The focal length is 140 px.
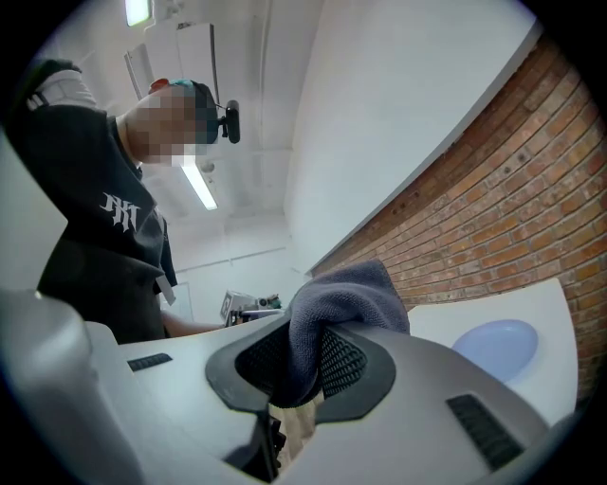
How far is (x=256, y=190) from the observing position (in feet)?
8.627

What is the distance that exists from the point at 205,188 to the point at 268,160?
1084 mm

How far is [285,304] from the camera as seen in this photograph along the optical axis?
2.576 m

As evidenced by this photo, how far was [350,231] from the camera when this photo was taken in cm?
113.0

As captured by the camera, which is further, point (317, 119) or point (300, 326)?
point (317, 119)

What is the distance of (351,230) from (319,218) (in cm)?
58.3

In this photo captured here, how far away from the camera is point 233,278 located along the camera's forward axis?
2545 millimetres

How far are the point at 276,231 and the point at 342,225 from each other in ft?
6.899

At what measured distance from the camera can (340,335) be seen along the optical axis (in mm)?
70

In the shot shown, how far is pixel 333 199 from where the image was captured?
50.09 inches

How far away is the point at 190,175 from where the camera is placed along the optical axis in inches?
61.02

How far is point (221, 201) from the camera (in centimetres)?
254.5

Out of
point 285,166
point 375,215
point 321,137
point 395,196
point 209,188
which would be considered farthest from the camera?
point 285,166

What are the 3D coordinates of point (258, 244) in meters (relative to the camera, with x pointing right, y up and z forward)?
(-0.950, -0.053, 2.899)

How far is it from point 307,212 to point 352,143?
3.763 ft

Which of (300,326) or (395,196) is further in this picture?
(395,196)

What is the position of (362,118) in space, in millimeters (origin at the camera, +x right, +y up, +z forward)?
(369, 779, 698)

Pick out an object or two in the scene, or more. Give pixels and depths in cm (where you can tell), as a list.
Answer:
- plate (498, 346)
- cloth (340, 301): 8.3 cm
